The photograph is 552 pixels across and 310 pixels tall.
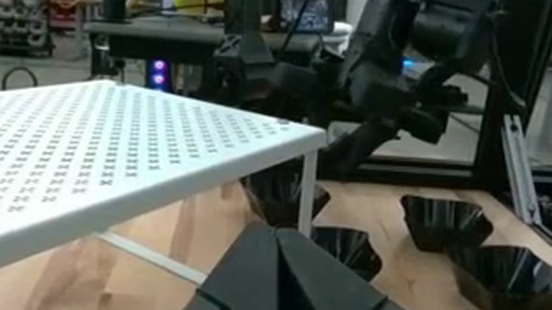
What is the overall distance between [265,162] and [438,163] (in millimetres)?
528

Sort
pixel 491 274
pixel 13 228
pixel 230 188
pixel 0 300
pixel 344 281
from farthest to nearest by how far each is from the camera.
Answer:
pixel 230 188
pixel 491 274
pixel 0 300
pixel 13 228
pixel 344 281

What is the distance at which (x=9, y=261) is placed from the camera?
0.677ft

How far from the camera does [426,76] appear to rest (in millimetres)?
592

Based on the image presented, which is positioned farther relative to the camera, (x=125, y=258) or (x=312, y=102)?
(x=312, y=102)

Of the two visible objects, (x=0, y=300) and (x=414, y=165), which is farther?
(x=414, y=165)

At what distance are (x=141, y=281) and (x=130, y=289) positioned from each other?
0.058 feet

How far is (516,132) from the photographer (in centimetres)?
77.6

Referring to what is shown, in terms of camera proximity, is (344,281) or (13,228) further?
(13,228)

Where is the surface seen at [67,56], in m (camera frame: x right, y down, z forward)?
(-1.526, -0.717, 4.029)

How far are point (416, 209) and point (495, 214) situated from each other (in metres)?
0.117

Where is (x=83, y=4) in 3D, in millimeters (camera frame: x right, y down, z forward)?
(-1316, -1027, 3763)

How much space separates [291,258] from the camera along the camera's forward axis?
9.0 centimetres

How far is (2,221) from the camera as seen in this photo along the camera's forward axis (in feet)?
0.699

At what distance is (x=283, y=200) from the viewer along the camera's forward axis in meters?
0.573

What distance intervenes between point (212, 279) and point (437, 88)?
1.842 feet

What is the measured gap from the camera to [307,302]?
7.9cm

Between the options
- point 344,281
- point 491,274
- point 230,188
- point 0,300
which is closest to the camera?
point 344,281

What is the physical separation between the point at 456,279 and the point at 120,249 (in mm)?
308

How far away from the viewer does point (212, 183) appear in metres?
0.314

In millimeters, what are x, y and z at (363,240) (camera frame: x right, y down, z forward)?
(82, 82, 552)

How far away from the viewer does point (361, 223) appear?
647 millimetres

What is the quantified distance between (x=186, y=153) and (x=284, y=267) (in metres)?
0.246
